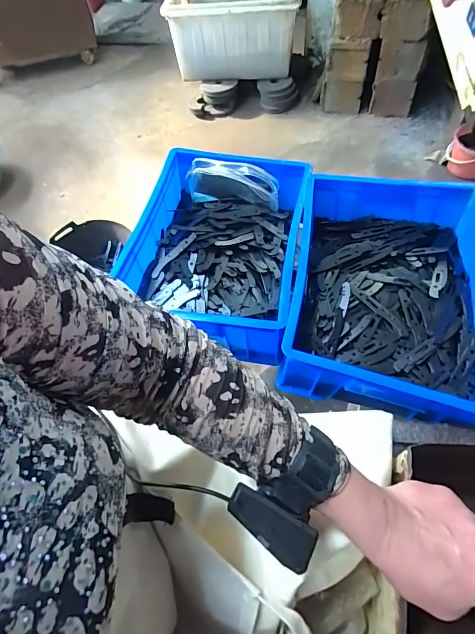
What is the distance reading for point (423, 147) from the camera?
1.897 meters

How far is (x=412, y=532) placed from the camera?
31.3 cm

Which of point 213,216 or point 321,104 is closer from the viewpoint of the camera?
point 213,216

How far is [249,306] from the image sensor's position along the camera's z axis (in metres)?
0.685

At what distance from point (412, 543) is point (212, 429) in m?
0.173

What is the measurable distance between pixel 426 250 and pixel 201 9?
161.9 centimetres

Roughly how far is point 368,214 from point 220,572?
65.3 centimetres

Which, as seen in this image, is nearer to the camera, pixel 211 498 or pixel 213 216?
pixel 211 498

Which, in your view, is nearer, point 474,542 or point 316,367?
point 474,542

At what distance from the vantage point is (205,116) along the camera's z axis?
202.7cm

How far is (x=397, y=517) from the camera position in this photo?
31.9 centimetres

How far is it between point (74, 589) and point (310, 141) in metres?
2.018

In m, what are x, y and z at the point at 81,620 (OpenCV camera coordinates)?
(-0.077, 0.147, 0.196)

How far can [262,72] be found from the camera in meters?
1.882

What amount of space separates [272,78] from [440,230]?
165.4 centimetres

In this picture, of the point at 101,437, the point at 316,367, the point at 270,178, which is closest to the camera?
the point at 101,437

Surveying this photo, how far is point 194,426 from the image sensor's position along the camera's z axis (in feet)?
1.003

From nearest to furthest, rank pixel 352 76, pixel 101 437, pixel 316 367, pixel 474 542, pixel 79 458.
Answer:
pixel 79 458 < pixel 101 437 < pixel 474 542 < pixel 316 367 < pixel 352 76

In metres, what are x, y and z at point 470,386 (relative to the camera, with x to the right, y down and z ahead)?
(0.338, 0.096, 0.563)

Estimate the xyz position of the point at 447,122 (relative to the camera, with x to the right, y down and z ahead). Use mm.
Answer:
(1080, -1008, 1852)

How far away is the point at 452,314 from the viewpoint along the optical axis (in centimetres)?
59.8

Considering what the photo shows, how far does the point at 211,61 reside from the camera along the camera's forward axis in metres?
1.832

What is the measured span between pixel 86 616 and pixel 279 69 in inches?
87.85
